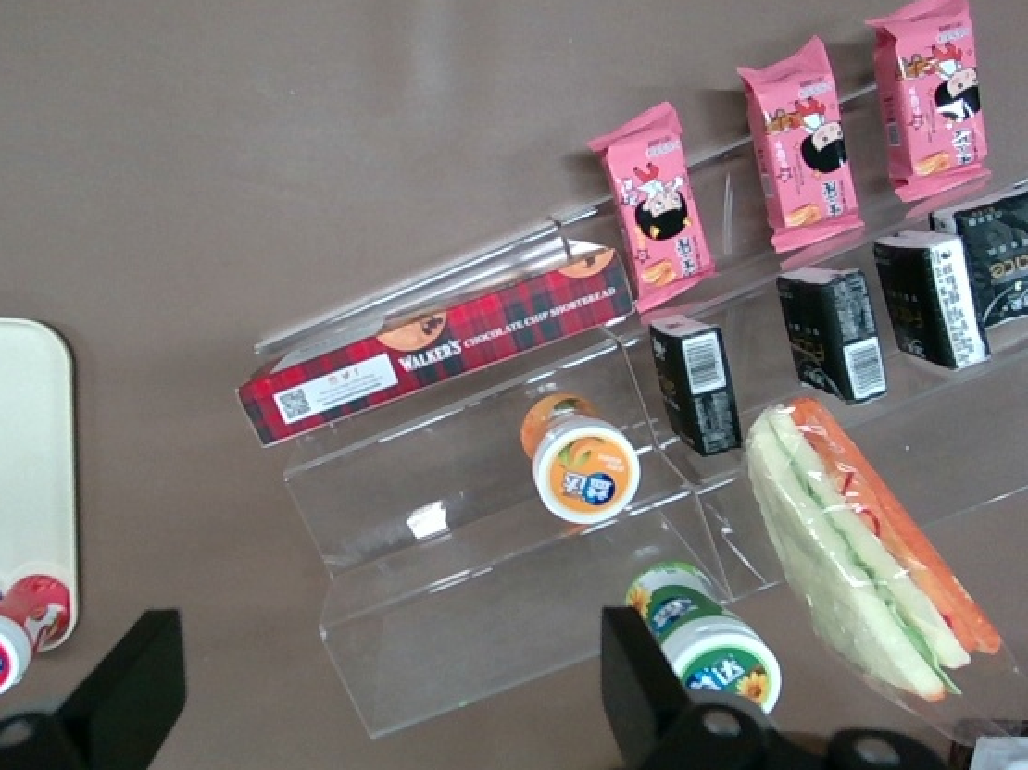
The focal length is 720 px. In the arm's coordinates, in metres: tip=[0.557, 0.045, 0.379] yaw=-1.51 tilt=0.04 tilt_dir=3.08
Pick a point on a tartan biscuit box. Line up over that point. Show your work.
Tartan biscuit box: pixel (436, 347)
Where the gripper would land: (431, 381)
Offset right in the picture ~ 0.003 m
Offset up in the picture ~ 0.021 m
Picture right, in the arm's axes = (cos(yaw), sin(yaw)) = (cos(-1.51), sin(-1.51)) = (0.061, -0.998)
Picture up, in the arm's axes = (-sin(yaw), cos(yaw)) = (0.998, 0.061)
Move = offset right * picture right + offset up * picture up = 0.003 * (0.061, -0.998) + 0.021 * (0.998, 0.061) = (0.021, -0.002) m
Goal = tip + move = (0.557, 0.045) + (0.021, -0.002) = (0.578, 0.043) m
Length of the move = sqrt(0.021**2 + (-0.002)**2) = 0.021 m
Lined up already (within 0.02 m)? 0.021 >= 0.02, so no
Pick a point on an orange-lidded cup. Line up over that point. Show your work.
Orange-lidded cup: pixel (586, 461)
Where the gripper would land: (431, 381)
Offset right in the picture ~ 0.081 m
Offset up in the picture ~ -0.032 m
Picture right, in the arm's axes = (cos(yaw), sin(yaw)) = (cos(-1.51), sin(-1.51)) = (0.061, -0.998)
Picture up, in the arm's axes = (-sin(yaw), cos(yaw)) = (0.998, 0.061)
Move = offset right * picture right + offset up * picture up = 0.081 * (0.061, -0.998) + (-0.032) * (0.998, 0.061) = (-0.027, -0.083) m
Goal = tip + move = (0.557, 0.045) + (-0.027, -0.083) = (0.530, -0.038) m
Length of the move = sqrt((-0.027)**2 + (-0.083)**2) = 0.087 m
Lined up already (within 0.02 m)? 0.087 >= 0.02, so no
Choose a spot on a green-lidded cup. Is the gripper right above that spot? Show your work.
Green-lidded cup: pixel (708, 643)
Where the gripper would land: (431, 381)
Offset right in the picture ~ 0.128 m
Offset up in the picture ~ -0.103 m
Picture right, in the arm's axes = (cos(yaw), sin(yaw)) = (cos(-1.51), sin(-1.51)) = (0.061, -0.998)
Picture up, in the arm's axes = (-sin(yaw), cos(yaw)) = (0.998, 0.061)
Move = offset right * picture right + offset up * picture up = 0.128 * (0.061, -0.998) + (-0.103) * (0.998, 0.061) = (-0.095, -0.134) m
Goal = tip + move = (0.557, 0.045) + (-0.095, -0.134) = (0.462, -0.089) m
Length of the move = sqrt((-0.095)**2 + (-0.134)**2) = 0.164 m
Lined up (within 0.02 m)? 0.164 >= 0.02, so no
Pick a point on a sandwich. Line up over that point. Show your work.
Sandwich: pixel (860, 552)
Where the gripper would land: (431, 381)
Offset right in the picture ~ 0.205 m
Offset up in the picture ~ -0.068 m
Picture right, in the arm's axes = (cos(yaw), sin(yaw)) = (cos(-1.51), sin(-1.51)) = (0.061, -0.998)
Picture up, in the arm's axes = (-sin(yaw), cos(yaw)) = (0.998, 0.061)
Move = offset right * picture right + offset up * picture up = 0.205 * (0.061, -0.998) + (-0.068) * (0.998, 0.061) = (-0.055, -0.209) m
Goal = tip + move = (0.557, 0.045) + (-0.055, -0.209) = (0.502, -0.164) m
Length of the move = sqrt((-0.055)**2 + (-0.209)**2) = 0.216 m
Lined up already (within 0.02 m)? 0.216 >= 0.02, so no
